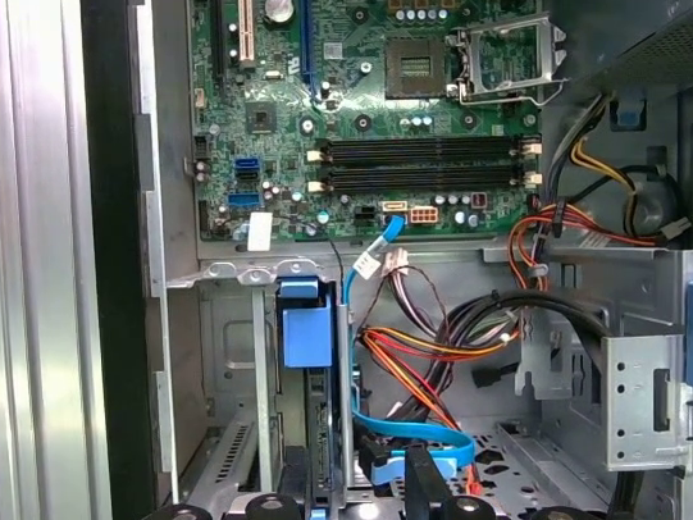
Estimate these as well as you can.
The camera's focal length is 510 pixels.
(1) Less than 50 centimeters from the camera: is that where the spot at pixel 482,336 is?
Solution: yes
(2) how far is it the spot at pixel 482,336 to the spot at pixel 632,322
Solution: It comes to 9.4 centimeters.
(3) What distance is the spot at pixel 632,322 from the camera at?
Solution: Its depth is about 26.1 centimeters.
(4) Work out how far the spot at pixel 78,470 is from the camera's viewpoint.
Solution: 37.8 centimeters or so.
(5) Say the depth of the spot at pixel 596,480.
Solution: It's roughly 29.8 centimeters from the lens.
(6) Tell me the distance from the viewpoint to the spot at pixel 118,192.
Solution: 20.1 centimeters.
